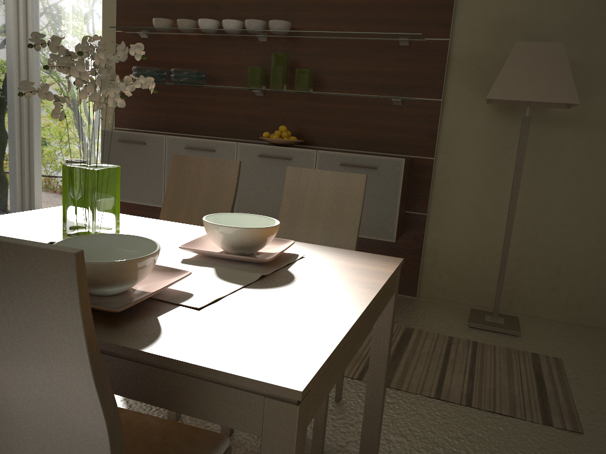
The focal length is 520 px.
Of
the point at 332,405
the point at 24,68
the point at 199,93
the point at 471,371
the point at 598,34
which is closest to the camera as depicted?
the point at 332,405

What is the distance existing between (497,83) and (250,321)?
2568 mm

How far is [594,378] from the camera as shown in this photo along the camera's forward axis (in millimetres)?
2807

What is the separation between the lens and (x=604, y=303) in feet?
11.6

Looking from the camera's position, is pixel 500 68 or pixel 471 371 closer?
pixel 471 371

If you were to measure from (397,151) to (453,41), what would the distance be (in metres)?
0.83

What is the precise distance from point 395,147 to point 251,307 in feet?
9.37

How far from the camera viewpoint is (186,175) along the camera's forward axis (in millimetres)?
2443

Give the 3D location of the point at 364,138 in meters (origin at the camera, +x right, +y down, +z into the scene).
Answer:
(0.46, -0.66, 3.88)

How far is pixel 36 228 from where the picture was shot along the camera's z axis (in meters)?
1.73

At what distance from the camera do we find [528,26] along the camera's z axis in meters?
3.44

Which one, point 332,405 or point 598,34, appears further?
point 598,34

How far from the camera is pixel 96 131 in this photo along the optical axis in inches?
192

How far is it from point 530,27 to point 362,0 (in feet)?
3.77

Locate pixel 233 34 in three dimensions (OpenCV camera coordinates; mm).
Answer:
(-531, -1472, 4010)

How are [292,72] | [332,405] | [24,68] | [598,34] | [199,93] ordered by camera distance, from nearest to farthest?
[332,405] < [598,34] < [292,72] < [199,93] < [24,68]

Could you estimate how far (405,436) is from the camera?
2.12 m

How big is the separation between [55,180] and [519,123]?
420cm

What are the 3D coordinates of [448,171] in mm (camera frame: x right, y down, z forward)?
(1042, -400, 3749)

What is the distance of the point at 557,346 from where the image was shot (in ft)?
10.5

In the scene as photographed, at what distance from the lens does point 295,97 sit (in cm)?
401

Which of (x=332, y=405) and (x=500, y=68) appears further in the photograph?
(x=500, y=68)

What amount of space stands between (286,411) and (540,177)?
127 inches
